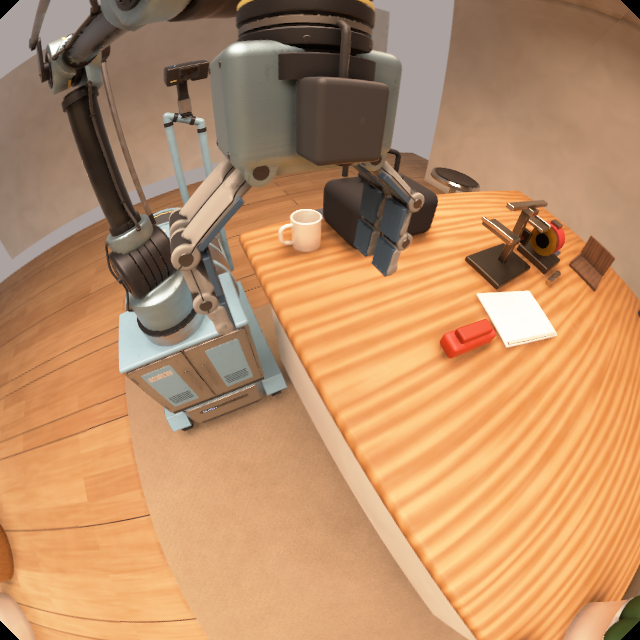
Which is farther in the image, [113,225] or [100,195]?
[113,225]

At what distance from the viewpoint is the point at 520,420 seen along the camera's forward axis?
375 millimetres

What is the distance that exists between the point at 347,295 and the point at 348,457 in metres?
0.44

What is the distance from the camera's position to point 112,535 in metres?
0.65

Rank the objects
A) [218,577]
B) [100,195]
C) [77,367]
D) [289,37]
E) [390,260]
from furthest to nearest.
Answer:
[77,367] → [218,577] → [100,195] → [390,260] → [289,37]

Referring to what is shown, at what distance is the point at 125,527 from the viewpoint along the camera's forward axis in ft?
2.27

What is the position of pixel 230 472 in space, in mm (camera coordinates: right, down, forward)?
(-368, 627, 921)

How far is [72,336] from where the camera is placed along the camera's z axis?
4.291ft

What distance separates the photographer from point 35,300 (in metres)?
1.52

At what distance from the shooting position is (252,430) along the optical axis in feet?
3.43

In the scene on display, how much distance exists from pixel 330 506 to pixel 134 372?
2.767 feet

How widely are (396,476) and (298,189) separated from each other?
274.0 cm

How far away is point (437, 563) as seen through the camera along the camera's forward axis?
24.0cm

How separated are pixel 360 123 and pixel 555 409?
626mm

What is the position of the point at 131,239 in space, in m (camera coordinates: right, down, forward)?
(-0.379, -0.162, 0.421)

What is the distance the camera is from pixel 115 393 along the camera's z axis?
3.624 feet

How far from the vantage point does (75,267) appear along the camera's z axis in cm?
179.5

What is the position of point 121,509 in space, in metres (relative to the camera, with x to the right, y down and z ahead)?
(-0.909, 0.867, 0.742)

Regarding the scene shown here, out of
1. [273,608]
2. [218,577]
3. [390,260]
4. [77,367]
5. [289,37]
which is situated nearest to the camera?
[289,37]

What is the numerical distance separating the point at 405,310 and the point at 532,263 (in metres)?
0.59

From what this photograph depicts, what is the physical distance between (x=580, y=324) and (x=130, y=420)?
6.102ft

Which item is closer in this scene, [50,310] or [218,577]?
[218,577]

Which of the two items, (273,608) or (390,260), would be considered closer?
(390,260)
